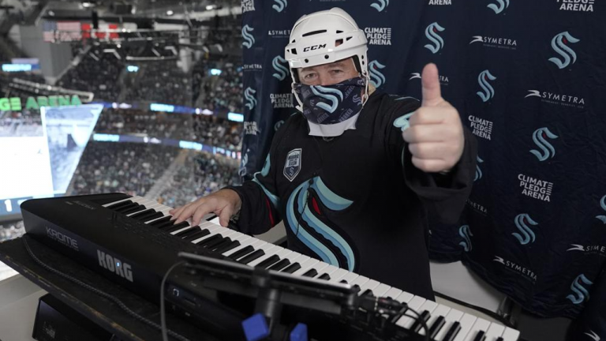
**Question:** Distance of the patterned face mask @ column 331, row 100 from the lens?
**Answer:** 140.5 cm

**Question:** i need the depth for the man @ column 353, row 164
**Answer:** 143.4 cm

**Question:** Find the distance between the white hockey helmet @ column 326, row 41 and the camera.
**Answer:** 139.3 cm

